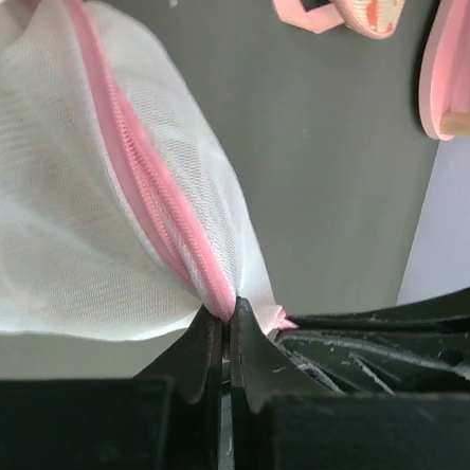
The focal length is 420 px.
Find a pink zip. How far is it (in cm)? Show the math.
Location: (152, 195)
Edges: (117, 176), (158, 154)
Size in the image = √((158 − 117)² + (176 − 154)²) = 47 px
True size ≈ 1.5 cm
Distance from the camera = focal length × true size / size in the image = 420 × 1.5 / 47 = 13.4 cm
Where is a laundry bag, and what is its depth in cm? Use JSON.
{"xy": [61, 196], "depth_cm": 15.7}
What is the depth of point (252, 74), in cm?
34.2
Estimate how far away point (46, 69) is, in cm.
14.4
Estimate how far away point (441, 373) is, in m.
0.183
